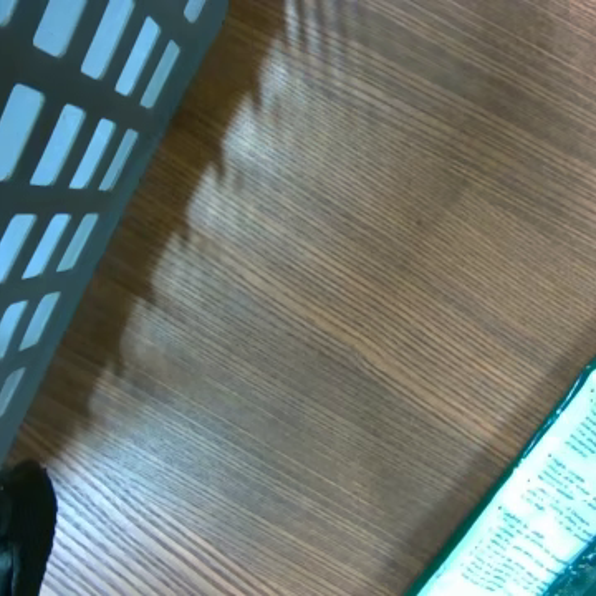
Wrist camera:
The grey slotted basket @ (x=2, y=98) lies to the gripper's left.
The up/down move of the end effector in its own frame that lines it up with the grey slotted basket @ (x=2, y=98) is 0.058 m up.
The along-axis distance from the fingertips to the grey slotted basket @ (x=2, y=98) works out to 0.077 m.
